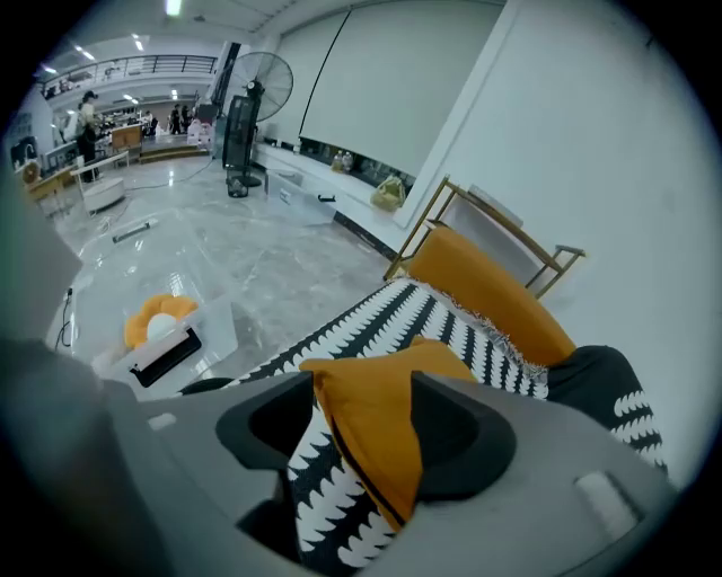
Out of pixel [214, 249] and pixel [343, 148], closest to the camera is pixel [214, 249].
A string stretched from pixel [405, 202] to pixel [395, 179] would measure 17.2 centimeters.
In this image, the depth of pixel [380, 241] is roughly 132.7 centimeters.
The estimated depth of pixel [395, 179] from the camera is 105.0 centimeters.
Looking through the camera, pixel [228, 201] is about 116.8 centimeters away.
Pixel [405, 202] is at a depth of 109.7 centimeters.
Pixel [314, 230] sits 125.9 centimeters from the camera.
